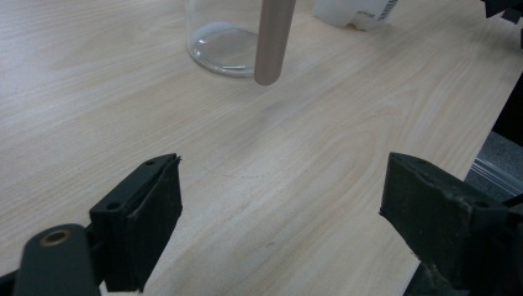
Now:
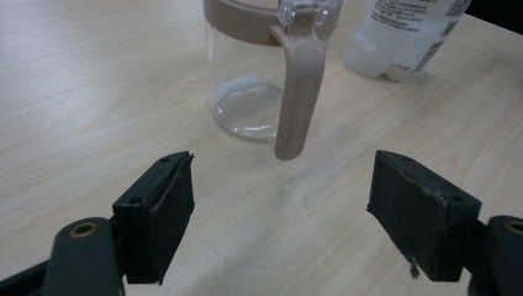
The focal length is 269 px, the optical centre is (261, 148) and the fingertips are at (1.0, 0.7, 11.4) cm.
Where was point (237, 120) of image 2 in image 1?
[215, 58]
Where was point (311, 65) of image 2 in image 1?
out of view
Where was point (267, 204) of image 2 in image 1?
[248, 128]
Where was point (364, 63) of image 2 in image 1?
[333, 12]
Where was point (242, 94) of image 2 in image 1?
[219, 35]
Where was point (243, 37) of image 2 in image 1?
out of view
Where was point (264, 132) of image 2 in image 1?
[242, 70]
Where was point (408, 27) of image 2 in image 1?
out of view
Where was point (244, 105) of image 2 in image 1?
[221, 45]
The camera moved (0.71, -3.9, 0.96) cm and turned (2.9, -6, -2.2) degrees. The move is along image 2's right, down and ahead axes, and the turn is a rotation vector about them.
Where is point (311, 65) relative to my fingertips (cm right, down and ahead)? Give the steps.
In image 1: out of view, so can't triangulate
Depth ≈ 12.2 cm
Right of the camera = (x - centre x) * depth / focal length = (311 - 261) * 12.2 / 269 = 2.3 cm
Down from the camera = (y - centre y) * depth / focal length = (65 - 148) * 12.2 / 269 = -3.8 cm
From the fingertips = (right, down, depth) - fingertips = (2.3, -3.8, 12.2) - (1.0, 0.7, 11.4) = (1.3, -4.5, 0.8) cm
Would closing now pinch that exact spot? no
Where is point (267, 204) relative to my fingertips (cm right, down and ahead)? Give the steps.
In image 1: (248, 128)
Lens distortion: small
Without the rotation = (248, 128) rotated by (-2.9, 6, 2.2) degrees = (277, 142)
Parallax in y = 142 - 204 = -62 px
Pixels from centre = 142 - 148 = -6 px
Depth = (focal length * move down - pixels from centre * move ahead) / parallax = (269 * (-3.9) - (-6) * 0.96) / (-62) = (-1049.1 - (-5.76)) / (-62) = -1043.34 / (-62) = 16.8 cm
Right of the camera = (x - centre x) * depth / focal length = (267 - 261) * 16.8 / 269 = 0.4 cm
Down from the camera = (y - centre y) * depth / focal length = (204 - 148) * 16.8 / 269 = 3.5 cm
From the fingertips = (right, down, depth) - fingertips = (0.4, 3.5, 16.8) - (1.0, 0.7, 11.4) = (-0.6, 2.8, 5.4) cm
Would closing now pinch that exact spot? no
